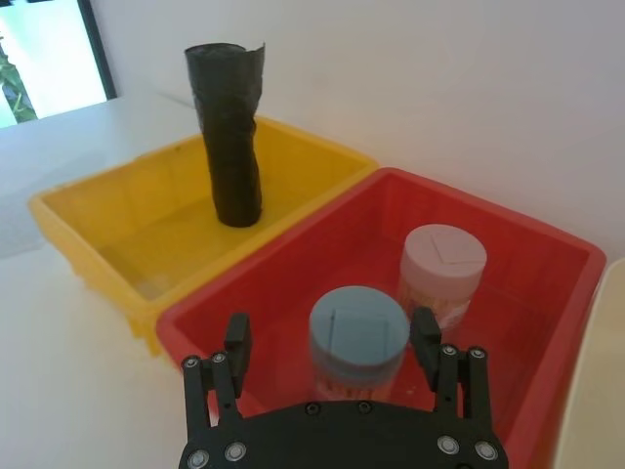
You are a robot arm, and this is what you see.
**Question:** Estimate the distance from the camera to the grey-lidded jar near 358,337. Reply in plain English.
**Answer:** The depth of the grey-lidded jar near 358,337 is 186 mm.

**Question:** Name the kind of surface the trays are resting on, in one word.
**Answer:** Table

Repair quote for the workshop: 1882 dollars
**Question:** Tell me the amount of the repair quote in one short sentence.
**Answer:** The repair quote is 1882 dollars.

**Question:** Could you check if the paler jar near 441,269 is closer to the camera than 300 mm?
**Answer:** Yes

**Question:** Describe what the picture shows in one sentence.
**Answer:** A black gripper reaches towards two lidded jars in a red tray, next to a yellow tray holding an upright black roll-shaped object.

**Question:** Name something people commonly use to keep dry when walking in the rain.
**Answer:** An umbrella

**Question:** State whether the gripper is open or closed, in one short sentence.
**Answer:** The gripper is open.

